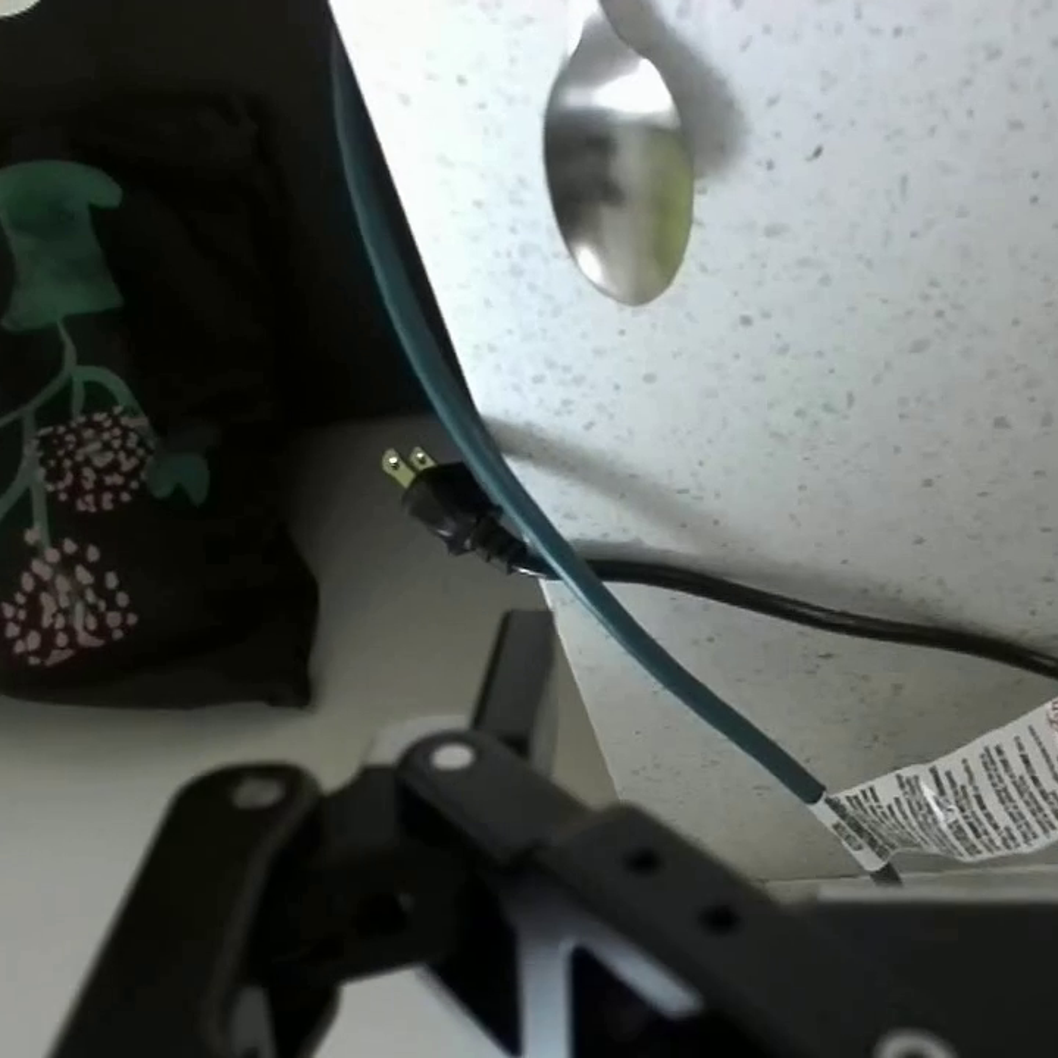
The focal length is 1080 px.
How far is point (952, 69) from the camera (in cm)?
23.0
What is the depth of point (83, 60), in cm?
60.5
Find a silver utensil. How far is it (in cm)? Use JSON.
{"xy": [619, 166], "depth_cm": 23.6}
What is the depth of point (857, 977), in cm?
7.5
